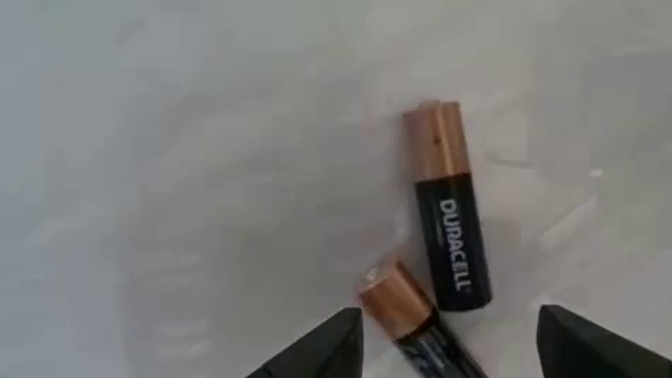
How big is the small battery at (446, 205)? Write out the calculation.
Actual size: about 4.9 cm
Opposite edges: (429, 103), (465, 310)
Size in pixels = sqrt((465 - 429)^2 + (310 - 103)^2) = 210 px
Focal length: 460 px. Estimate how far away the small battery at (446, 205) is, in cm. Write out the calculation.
Distance = focal length * actual size / size in pixels = 460 * 4.9 / 210 = 10.7 cm
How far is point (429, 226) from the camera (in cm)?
11.0
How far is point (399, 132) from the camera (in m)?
0.113
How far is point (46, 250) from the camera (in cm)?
10.2
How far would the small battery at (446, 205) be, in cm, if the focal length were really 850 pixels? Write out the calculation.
Distance = focal length * actual size / size in pixels = 850 * 4.9 / 210 = 19.8 cm
